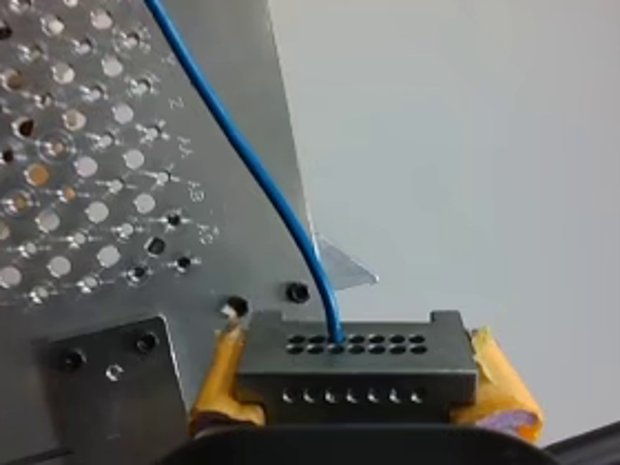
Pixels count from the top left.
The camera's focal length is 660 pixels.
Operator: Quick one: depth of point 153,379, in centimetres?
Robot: 29.7 centimetres.
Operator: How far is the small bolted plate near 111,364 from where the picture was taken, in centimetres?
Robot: 29.3 centimetres.
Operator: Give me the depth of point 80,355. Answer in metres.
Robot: 0.287 metres.
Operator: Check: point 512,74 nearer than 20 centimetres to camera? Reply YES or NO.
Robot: NO.
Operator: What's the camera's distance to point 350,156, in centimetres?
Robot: 34.9 centimetres.
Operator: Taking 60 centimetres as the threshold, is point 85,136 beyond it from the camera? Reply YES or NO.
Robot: NO.
